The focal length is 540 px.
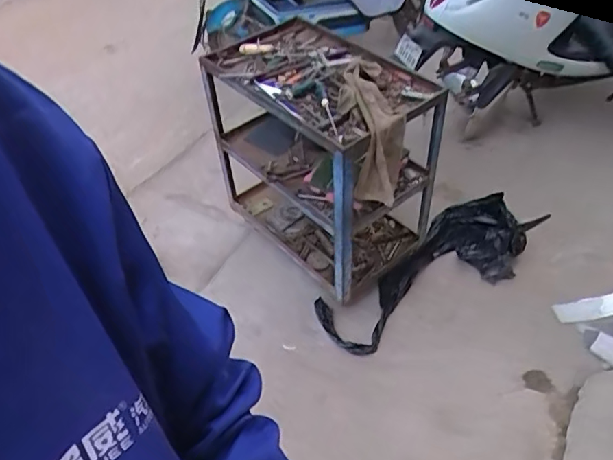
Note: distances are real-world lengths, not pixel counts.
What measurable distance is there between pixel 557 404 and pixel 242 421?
146.8 cm

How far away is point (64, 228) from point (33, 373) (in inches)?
2.75

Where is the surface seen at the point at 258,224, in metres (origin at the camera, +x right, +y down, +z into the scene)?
(-0.190, -0.020, 2.108)

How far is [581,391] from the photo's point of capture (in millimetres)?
1591

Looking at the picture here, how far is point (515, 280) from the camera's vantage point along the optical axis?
1881mm

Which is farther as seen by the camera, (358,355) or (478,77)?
(478,77)

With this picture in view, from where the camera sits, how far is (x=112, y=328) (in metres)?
0.267

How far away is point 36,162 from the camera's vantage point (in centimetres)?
26.8

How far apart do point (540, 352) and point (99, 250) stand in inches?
67.32

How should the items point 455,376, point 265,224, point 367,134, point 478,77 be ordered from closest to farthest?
point 367,134
point 455,376
point 265,224
point 478,77

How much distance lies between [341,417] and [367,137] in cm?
89.4

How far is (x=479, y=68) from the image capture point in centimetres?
231.9

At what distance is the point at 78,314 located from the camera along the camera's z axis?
25.3 centimetres

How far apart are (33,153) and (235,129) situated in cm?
184.7

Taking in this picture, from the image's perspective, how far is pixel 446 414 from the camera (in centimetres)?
159.1

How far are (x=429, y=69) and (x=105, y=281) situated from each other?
8.893 feet

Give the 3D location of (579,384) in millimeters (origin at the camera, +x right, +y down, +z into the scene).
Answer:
(820, 465, 1614)

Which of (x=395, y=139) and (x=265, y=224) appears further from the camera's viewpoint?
(x=265, y=224)

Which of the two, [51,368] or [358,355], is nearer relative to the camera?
[51,368]

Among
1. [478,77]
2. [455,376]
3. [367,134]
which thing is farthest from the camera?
[478,77]

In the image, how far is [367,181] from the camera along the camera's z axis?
153.8cm

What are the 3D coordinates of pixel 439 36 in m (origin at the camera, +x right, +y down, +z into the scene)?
(0.488, -0.712, 1.972)

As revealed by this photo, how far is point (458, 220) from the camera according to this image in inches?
80.55
